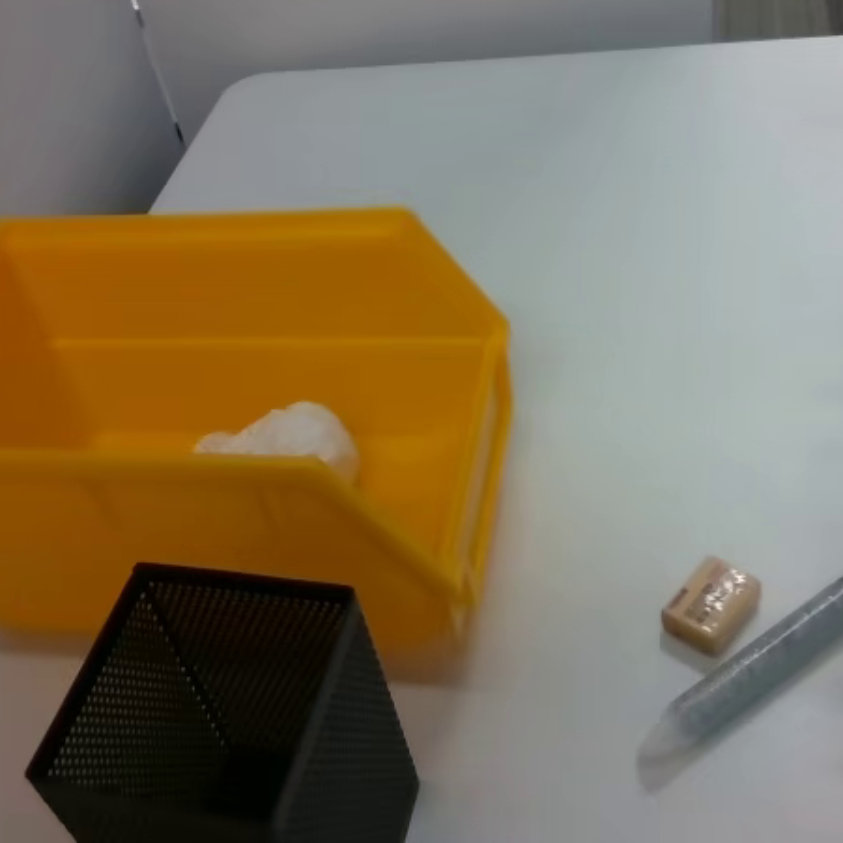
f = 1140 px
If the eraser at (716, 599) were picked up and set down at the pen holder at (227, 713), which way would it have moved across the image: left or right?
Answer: Left.
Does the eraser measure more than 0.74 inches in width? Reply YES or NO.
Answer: YES.
